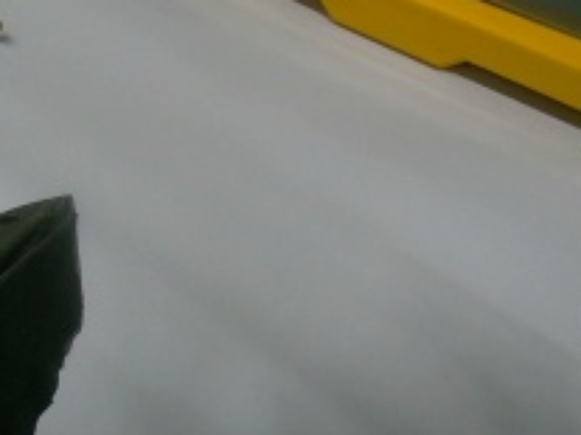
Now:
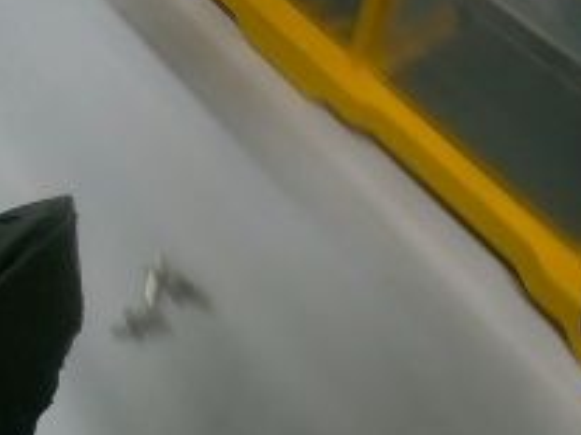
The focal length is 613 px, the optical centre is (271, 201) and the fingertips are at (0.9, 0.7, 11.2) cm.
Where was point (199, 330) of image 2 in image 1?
[4, 55]
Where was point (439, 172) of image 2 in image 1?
out of view
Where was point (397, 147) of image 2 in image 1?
out of view
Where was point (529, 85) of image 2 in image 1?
out of view
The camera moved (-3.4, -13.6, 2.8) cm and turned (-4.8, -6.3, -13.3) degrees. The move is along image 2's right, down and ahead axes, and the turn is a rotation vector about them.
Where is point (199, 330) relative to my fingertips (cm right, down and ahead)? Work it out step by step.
Match in image 1: (4, 55)
Lens distortion: small
Corrected for the turn = (4, 55) rotated by (4.8, 6.3, 13.3) degrees = (120, -43)
Disparity in y = -43 − 330 = -373 px
Pixels from centre = -43 − 201 = -244 px
Depth = (focal length × move down − pixels from centre × move ahead) ÷ disparity = (613 × (-13.6) − (-244) × 2.8) ÷ (-373) = (-8336.8 − (-683.2)) ÷ (-373) = -7653.6 ÷ (-373) = 20.5 cm
Right of the camera = (x − centre x) × depth ÷ focal length = (199 − 271) × 20.5 ÷ 613 = -2.4 cm
Down from the camera = (y − centre y) × depth ÷ focal length = (330 − 201) × 20.5 ÷ 613 = 4.3 cm
From the fingertips = (right, down, depth) − fingertips = (-2.4, 4.3, 20.5) − (0.9, 0.7, 11.2) = (-3.3, 3.6, 9.3) cm
Is that point where the fingertips would close? no
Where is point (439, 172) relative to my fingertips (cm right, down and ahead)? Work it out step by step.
Match in image 1: out of view, so can't triangulate
Depth by eye ≈ 22.9 cm
Right of the camera = (x − centre x) × depth ÷ focal length = (439 − 271) × 22.9 ÷ 613 = 6.3 cm
Down from the camera = (y − centre y) × depth ÷ focal length = (172 − 201) × 22.9 ÷ 613 = -1.1 cm
From the fingertips = (right, down, depth) − fingertips = (6.3, -1.1, 22.9) − (0.9, 0.7, 11.2) = (5.4, -1.8, 11.7) cm
Is that point where the fingertips would close? no
